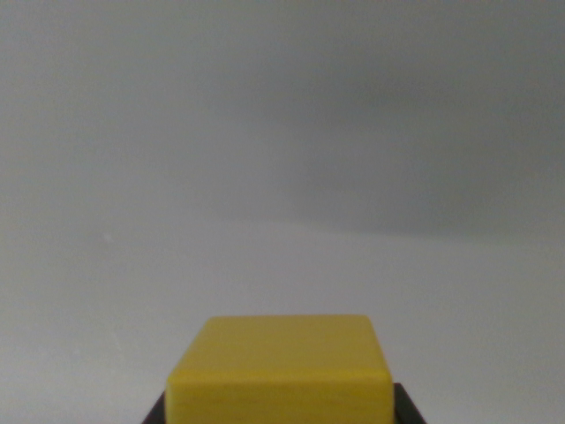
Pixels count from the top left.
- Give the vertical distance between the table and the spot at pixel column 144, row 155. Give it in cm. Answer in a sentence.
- Its height is 0.0 centimetres.
